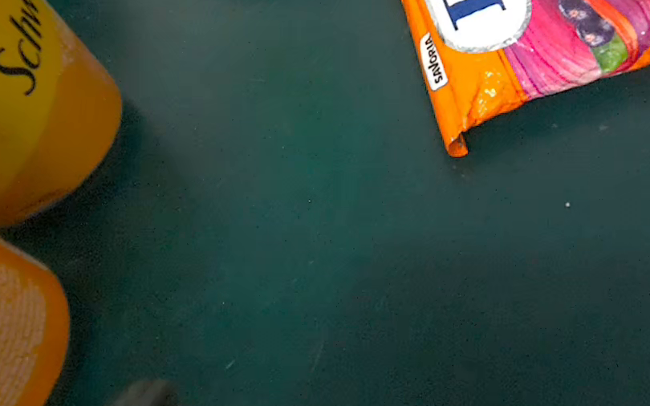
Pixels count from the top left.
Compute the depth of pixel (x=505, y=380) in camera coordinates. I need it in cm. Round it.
Around 16 cm.

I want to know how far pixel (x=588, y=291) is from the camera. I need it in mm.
Depth: 163 mm.

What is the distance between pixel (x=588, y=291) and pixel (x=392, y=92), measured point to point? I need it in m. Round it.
0.10 m or so.

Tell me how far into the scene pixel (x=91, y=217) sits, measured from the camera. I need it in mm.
Pixel (x=91, y=217) sits about 215 mm away.

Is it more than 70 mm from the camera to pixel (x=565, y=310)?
yes

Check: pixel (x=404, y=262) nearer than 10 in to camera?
yes

